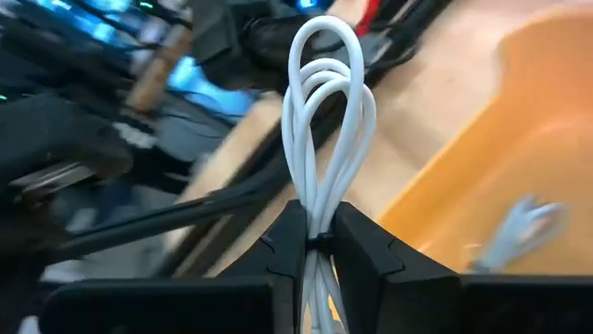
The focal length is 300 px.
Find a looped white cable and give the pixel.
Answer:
[323,110]

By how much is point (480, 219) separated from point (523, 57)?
0.105 metres

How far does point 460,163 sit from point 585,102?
73 mm

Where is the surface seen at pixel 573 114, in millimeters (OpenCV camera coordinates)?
(169, -32, 182)

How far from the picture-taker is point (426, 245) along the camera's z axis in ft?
0.717

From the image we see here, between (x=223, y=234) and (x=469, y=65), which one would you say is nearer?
(x=469, y=65)

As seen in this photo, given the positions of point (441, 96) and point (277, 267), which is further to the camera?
point (441, 96)

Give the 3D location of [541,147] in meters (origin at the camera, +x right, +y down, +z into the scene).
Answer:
(0.158, -0.012, 0.191)

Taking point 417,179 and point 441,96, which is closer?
point 417,179

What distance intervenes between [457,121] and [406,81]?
8.0 centimetres

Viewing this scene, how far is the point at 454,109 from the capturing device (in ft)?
0.839

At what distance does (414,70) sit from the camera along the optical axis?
306 millimetres

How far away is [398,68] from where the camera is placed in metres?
0.324

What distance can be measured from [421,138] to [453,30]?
11.9 cm

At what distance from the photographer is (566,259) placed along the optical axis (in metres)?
0.166

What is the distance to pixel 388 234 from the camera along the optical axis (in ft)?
0.258

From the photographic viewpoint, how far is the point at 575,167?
0.583 feet

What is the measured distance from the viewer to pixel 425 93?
28.6 centimetres
